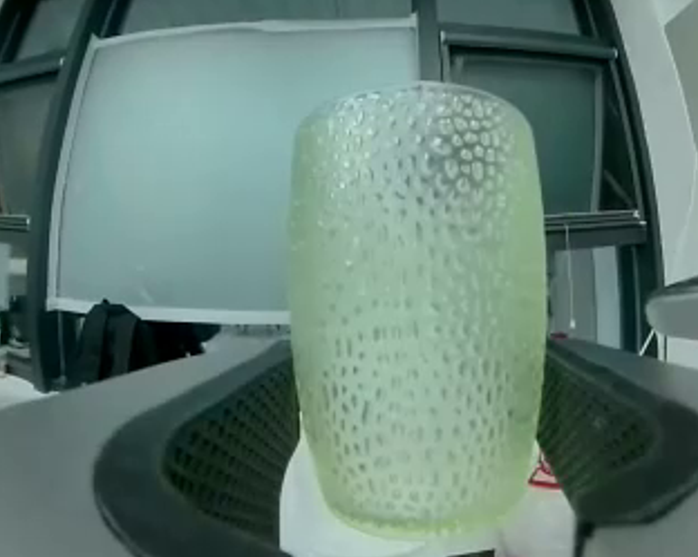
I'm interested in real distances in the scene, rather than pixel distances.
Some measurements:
Straight-line distance, the spot at pixel (623, 110) to the spot at pixel (356, 323): 63.9 in.
The vector from the spot at pixel (390, 112) to the spot at pixel (381, 159) has a length of 0.4 in.
Along the camera's viewing axis, the spot at pixel (390, 112) is 2.5 in out.
